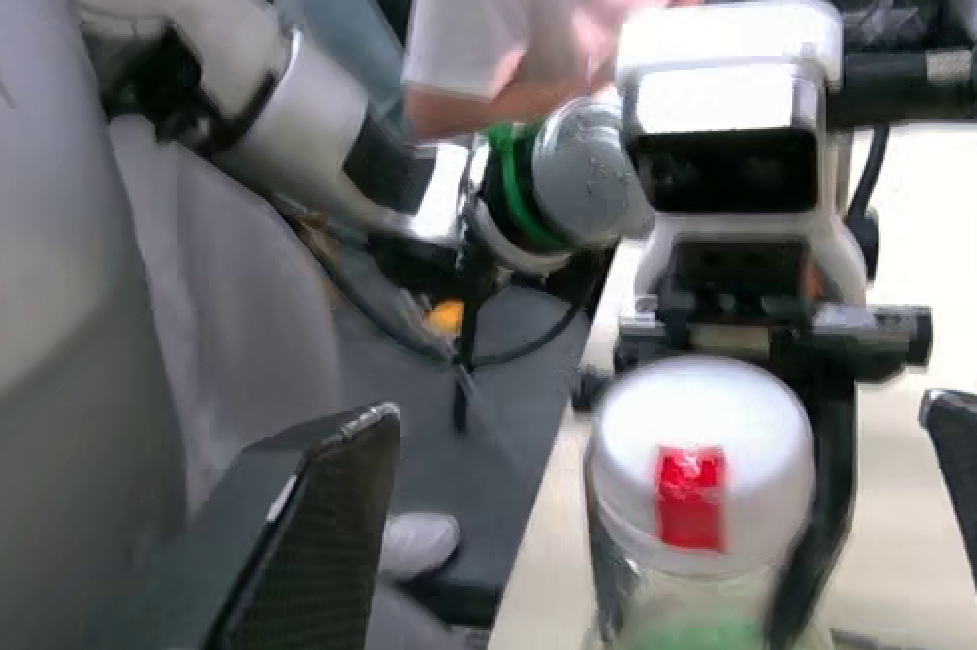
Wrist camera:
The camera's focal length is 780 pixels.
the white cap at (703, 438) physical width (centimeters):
3.7
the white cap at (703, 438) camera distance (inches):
5.0
